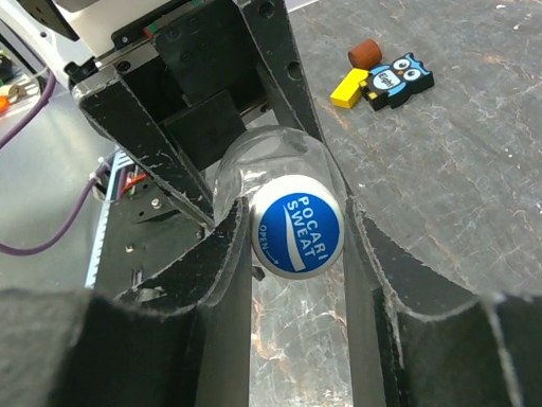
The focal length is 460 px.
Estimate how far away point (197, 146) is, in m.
0.247
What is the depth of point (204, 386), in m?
0.062
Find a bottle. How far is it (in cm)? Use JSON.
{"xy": [279, 171], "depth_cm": 16.5}
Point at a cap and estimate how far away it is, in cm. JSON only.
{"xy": [294, 208], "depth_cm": 14.6}
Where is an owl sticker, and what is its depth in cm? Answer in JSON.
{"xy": [397, 78], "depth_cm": 48.1}
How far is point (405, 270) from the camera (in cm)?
8.8
